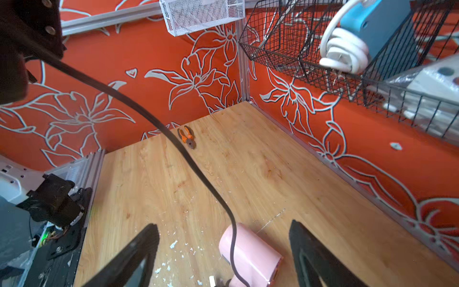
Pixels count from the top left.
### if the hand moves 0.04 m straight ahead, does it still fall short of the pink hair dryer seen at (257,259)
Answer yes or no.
Yes.

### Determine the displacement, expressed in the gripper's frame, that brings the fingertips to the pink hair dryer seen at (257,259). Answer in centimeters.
Right by 5.7 cm, down by 22.0 cm, forward by 10.6 cm.

